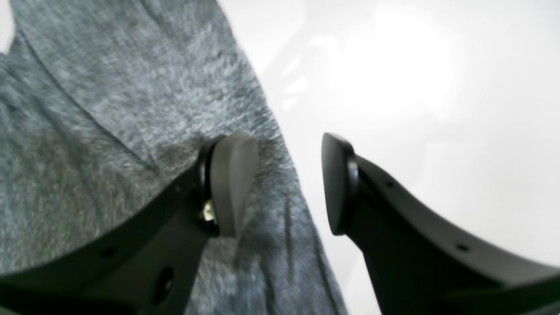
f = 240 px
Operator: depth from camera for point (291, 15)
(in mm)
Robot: Point (291, 15) has a depth from the camera of 139 millimeters.
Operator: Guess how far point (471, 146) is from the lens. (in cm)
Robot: Point (471, 146) is at a depth of 16.2 centimeters.
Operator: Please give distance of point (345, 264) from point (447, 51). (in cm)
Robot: Point (345, 264) and point (447, 51) sit about 15.6 centimeters from each other.
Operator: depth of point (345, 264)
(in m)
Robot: Looking through the camera, point (345, 264) is about 0.173 meters away.
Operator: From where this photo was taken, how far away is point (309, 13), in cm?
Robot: The camera is separated from point (309, 13) by 14.0 centimeters.
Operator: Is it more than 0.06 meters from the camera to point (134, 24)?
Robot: Yes
